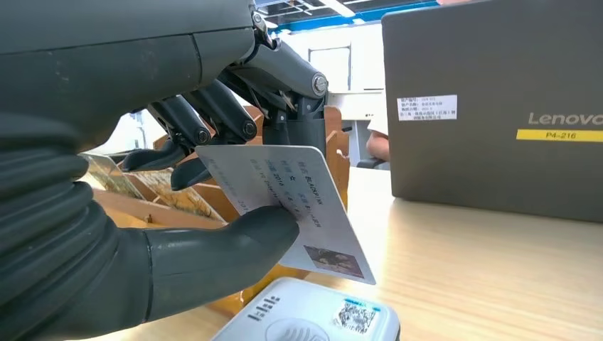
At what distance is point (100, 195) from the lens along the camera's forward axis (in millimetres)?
278

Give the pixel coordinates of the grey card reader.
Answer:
(312,316)

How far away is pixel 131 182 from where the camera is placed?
0.803ft

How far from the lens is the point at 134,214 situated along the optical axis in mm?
258

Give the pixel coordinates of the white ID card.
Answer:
(291, 199)
